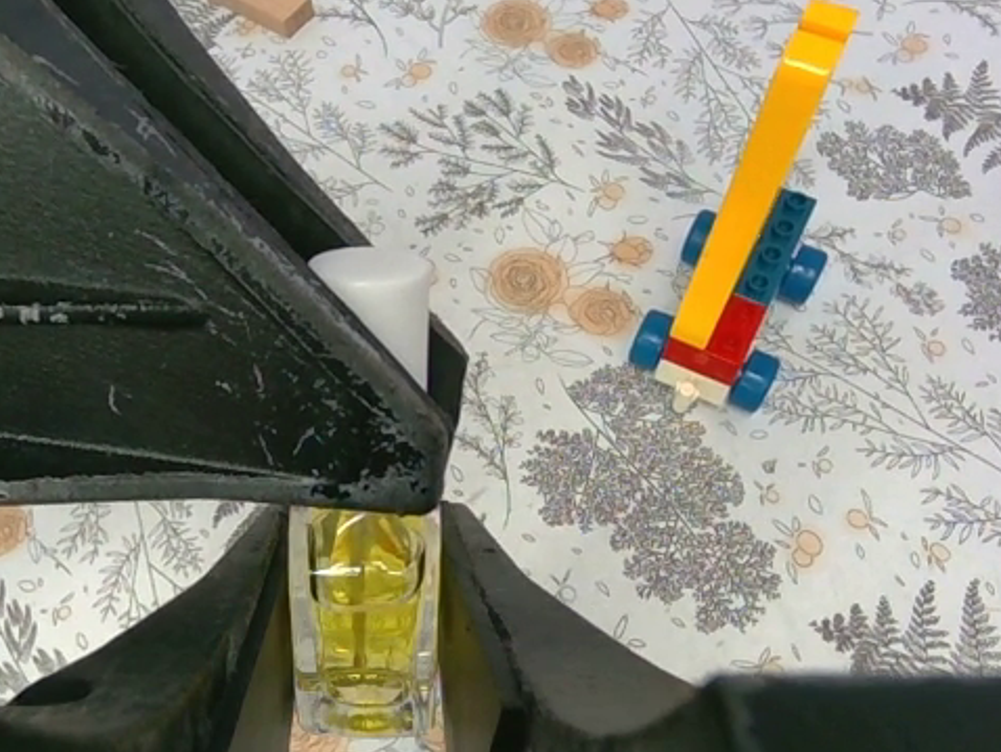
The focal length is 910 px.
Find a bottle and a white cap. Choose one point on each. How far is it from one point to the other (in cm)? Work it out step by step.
Bottle: at (365, 564), depth ~ 11.7 cm
White cap: at (377, 277), depth ~ 10.6 cm
Offset across the image ~ 3.5 cm
Depth offset = 11.7 - 10.6 = 1.1 cm
Total distance = sqrt(offset across the image**2 + depth offset**2) = sqrt(3.5**2 + 1.1**2) = 3.7 cm
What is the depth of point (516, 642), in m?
0.087
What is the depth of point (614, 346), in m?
0.435
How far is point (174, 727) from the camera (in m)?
0.064
